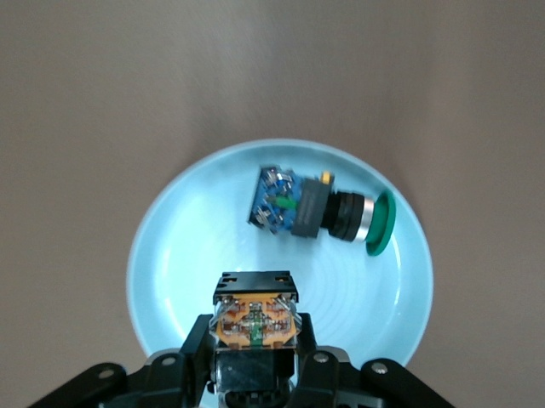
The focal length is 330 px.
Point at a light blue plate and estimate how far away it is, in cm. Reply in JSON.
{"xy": [368, 303], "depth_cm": 21.6}
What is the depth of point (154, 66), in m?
0.20
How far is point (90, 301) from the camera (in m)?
0.22
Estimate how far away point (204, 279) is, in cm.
21.5
